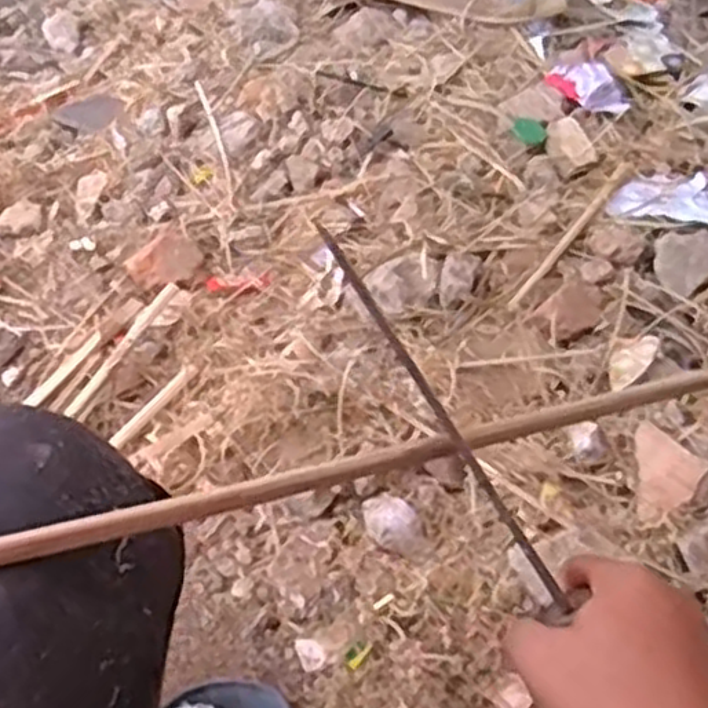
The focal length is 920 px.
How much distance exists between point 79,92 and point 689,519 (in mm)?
887

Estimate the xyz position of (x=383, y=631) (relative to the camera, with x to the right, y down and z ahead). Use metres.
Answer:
(0.025, 0.235, 0.780)

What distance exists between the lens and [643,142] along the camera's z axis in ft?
3.649

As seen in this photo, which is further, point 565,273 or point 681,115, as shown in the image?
point 681,115

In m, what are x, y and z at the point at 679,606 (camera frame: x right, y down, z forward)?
(0.143, 0.111, 0.400)

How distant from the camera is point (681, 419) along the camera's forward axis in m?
0.876

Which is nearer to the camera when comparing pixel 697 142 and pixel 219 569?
pixel 219 569

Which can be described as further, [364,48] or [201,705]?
[364,48]

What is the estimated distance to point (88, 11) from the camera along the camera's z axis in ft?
4.149

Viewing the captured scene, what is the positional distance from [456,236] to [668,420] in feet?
1.010

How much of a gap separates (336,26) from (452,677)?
87.6cm

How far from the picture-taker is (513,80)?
3.875 feet

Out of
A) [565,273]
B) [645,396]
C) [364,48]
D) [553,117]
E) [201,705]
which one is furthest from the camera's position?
[364,48]

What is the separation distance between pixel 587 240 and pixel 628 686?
2.294 ft

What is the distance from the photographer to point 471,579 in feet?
2.623

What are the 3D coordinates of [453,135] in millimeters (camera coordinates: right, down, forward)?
(123, -268, 1118)

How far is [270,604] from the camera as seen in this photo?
802 millimetres

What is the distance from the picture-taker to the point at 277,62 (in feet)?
3.934

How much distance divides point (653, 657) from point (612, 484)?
487 mm

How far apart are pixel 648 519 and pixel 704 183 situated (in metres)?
0.461

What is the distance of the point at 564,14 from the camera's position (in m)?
1.226

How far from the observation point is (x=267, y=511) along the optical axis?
841mm

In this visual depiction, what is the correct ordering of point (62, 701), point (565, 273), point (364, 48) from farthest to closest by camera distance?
point (364, 48)
point (565, 273)
point (62, 701)
